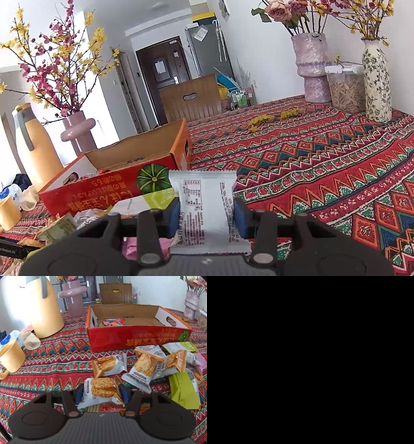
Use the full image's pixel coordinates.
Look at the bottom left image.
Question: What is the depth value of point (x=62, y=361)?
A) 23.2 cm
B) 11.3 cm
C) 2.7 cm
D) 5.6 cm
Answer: A

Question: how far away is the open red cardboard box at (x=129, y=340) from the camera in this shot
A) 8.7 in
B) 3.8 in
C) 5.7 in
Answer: A

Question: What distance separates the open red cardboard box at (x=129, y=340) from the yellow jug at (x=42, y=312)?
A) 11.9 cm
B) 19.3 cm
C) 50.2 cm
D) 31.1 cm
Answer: D

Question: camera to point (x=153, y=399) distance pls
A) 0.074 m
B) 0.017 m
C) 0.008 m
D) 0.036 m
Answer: A

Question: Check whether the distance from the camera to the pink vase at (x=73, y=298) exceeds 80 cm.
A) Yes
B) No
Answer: B

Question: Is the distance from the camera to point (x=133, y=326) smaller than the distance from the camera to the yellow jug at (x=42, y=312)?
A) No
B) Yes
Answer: B

